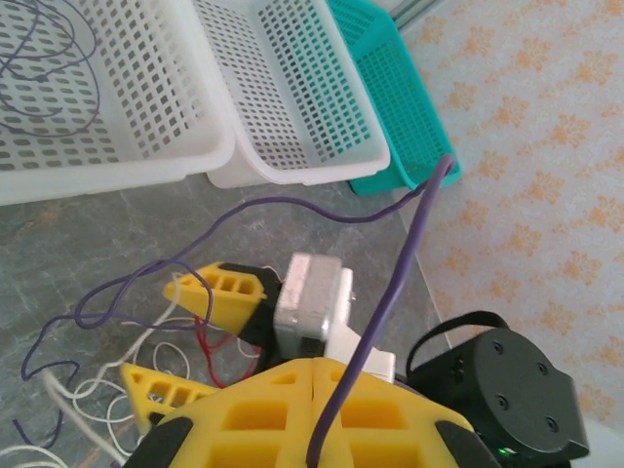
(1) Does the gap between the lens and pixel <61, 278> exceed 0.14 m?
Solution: Yes
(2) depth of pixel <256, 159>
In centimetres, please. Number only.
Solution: 32.0
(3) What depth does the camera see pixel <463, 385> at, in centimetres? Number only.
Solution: 17.8
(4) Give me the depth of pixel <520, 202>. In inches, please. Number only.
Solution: 26.0
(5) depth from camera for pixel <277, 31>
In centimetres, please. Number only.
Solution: 55.7
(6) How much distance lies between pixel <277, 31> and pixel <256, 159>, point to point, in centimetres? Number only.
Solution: 33.3
